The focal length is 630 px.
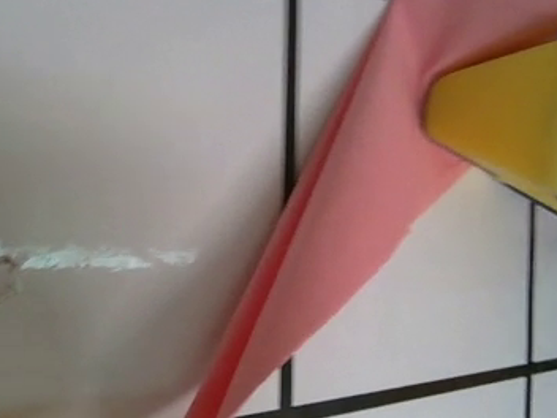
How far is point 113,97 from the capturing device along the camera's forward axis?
111 mm

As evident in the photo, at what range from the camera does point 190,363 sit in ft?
0.39

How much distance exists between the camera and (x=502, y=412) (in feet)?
0.63

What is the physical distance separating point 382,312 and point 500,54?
71 mm

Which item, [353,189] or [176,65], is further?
[353,189]

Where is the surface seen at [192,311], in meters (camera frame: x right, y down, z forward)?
(-0.017, 0.020, 0.121)

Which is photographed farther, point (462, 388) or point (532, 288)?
point (532, 288)

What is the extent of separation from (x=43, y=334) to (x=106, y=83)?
46mm

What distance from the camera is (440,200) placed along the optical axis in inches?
6.82

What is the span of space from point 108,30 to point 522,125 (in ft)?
0.30

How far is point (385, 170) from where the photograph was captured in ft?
0.51

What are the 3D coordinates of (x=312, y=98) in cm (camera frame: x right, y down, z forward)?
(0.7, -2.4, 14.4)

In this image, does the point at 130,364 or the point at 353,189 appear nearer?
the point at 130,364

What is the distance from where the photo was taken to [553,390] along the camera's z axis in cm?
21.0

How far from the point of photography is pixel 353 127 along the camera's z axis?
150 mm

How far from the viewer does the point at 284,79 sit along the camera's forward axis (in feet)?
0.45

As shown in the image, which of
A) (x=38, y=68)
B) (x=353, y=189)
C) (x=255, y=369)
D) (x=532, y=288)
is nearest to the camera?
(x=38, y=68)

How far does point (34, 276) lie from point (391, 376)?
95 millimetres

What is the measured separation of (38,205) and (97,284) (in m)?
0.02

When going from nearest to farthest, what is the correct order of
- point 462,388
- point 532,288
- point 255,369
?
point 255,369, point 462,388, point 532,288

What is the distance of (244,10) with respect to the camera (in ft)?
0.43

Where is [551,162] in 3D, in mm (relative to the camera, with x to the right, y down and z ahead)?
(57, -10, 140)

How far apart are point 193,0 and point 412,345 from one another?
100 mm
